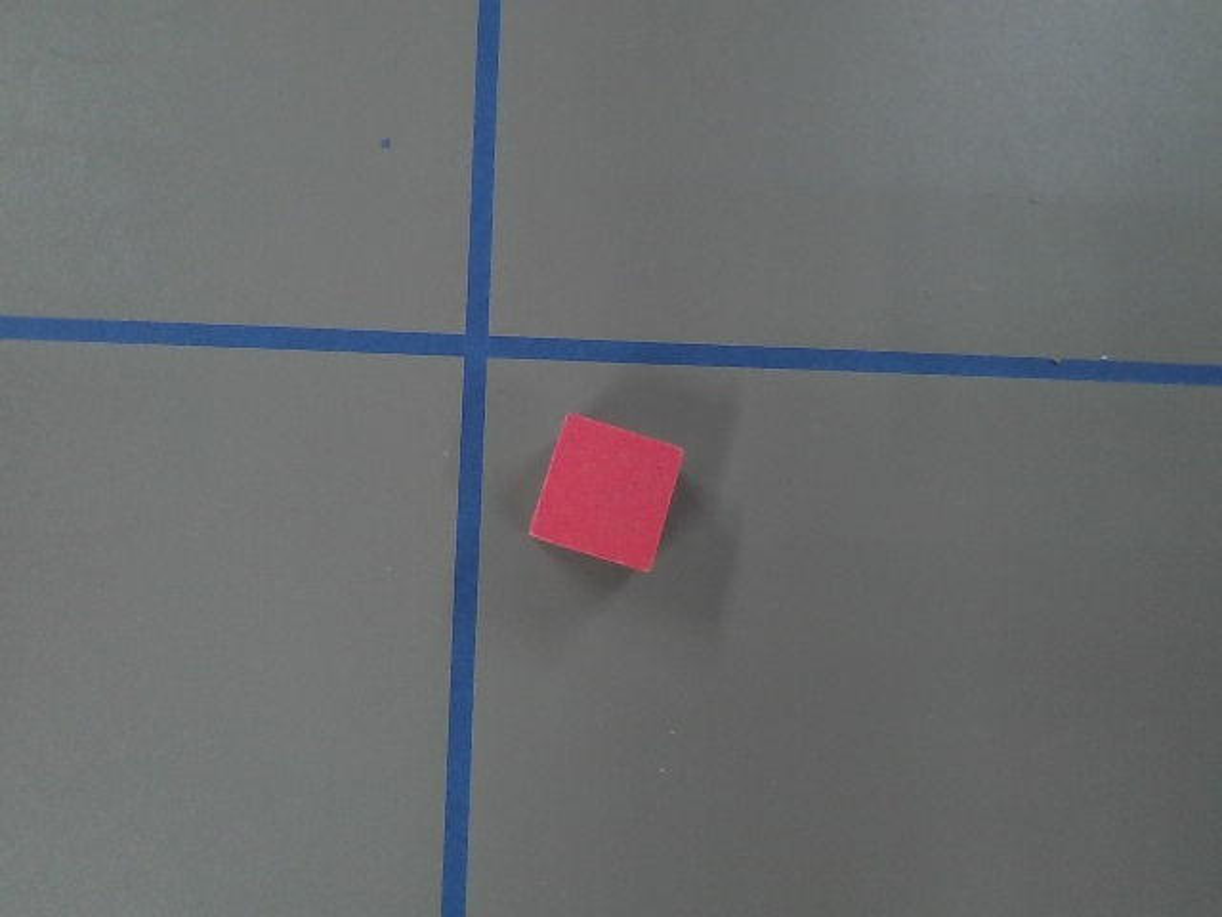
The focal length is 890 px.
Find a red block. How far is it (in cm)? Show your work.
Location: (613, 476)
Edge pixels: (589, 553), (626, 430)
Apparent size = sqrt((626 - 589)^2 + (553 - 430)^2) = 128 px
Actual size: about 5.0 cm
Depth = focal length * actual size / apparent size = 890 * 5.0 / 128 = 34.8 cm
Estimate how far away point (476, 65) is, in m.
0.408
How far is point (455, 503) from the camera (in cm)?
39.1
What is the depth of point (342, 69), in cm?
40.4
